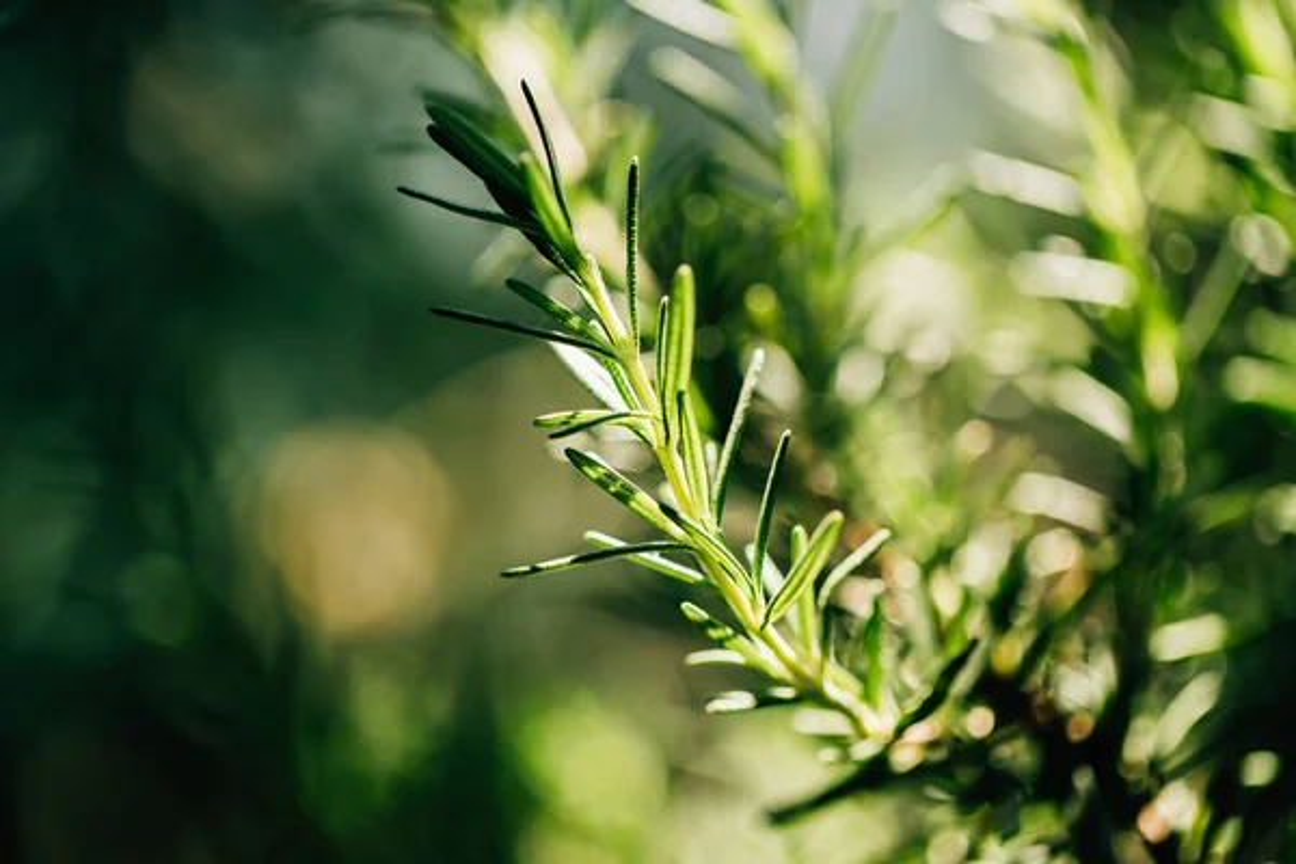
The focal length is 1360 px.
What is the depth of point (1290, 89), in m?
0.220
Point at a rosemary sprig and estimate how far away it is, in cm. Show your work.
Pixel: (675, 448)
Opposite edges: (454, 115), (856, 737)
Apparent size = sqrt((856 - 454)^2 + (737 - 115)^2) = 741 px
True size ≈ 9.2 cm
Distance = focal length * true size / apparent size = 1360 * 9.2 / 741 = 16.9 cm
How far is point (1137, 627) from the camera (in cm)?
22.4
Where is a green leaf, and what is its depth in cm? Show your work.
Pixel: (592, 558)
Opposite edges: (502, 575), (683, 545)
Apparent size = sqrt((683 - 502)^2 + (575 - 545)^2) = 183 px
True size ≈ 2.1 cm
Distance = focal length * true size / apparent size = 1360 * 2.1 / 183 = 15.6 cm
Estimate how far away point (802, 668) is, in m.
0.186
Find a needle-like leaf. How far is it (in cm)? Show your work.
Pixel: (523, 329)
Opposite edges: (430, 307), (614, 355)
Apparent size = sqrt((614 - 430)^2 + (355 - 307)^2) = 190 px
True size ≈ 2.1 cm
Distance = focal length * true size / apparent size = 1360 * 2.1 / 190 = 15.0 cm
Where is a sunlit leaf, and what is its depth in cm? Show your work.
Pixel: (633, 249)
Opposite edges: (633, 158), (636, 348)
Apparent size = sqrt((636 - 633)^2 + (348 - 158)^2) = 190 px
True size ≈ 2.2 cm
Distance = focal length * true size / apparent size = 1360 * 2.2 / 190 = 15.7 cm
